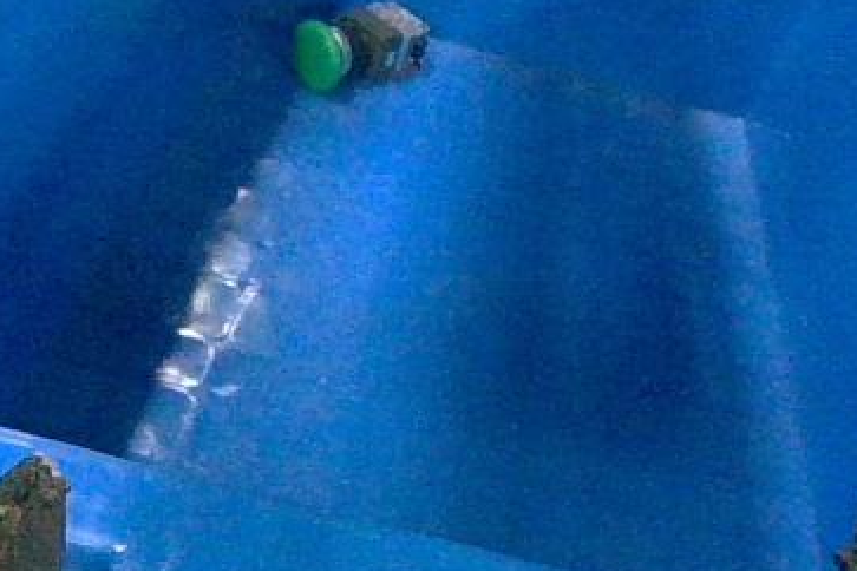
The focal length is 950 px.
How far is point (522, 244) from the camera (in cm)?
47.3
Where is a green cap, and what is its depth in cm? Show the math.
Location: (319, 53)
Edges: (322, 22), (322, 90)
Size in the image = 90 - 22 = 68 px
Actual size ~ 3.7 cm
Depth = focal length * actual size / size in the image = 950 * 3.7 / 68 = 51.7 cm
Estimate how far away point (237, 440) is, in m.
0.362
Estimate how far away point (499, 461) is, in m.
0.378
